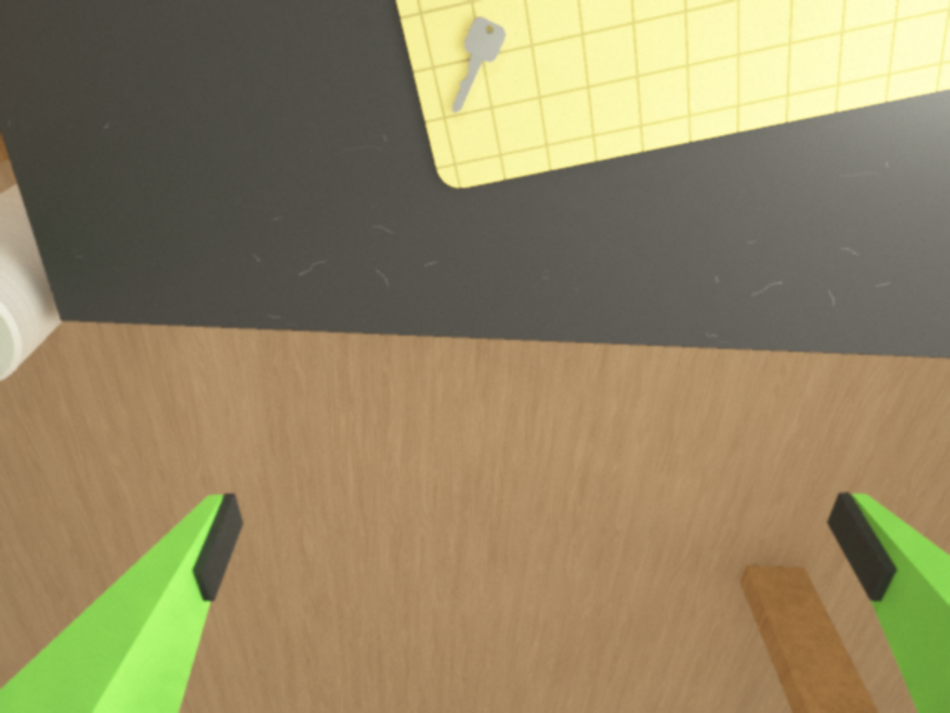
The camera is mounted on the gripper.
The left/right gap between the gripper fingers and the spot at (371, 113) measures 3in to the left.
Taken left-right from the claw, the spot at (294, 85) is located 4in to the left.
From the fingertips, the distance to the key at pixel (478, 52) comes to 12in.
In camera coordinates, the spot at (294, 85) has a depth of 14in.
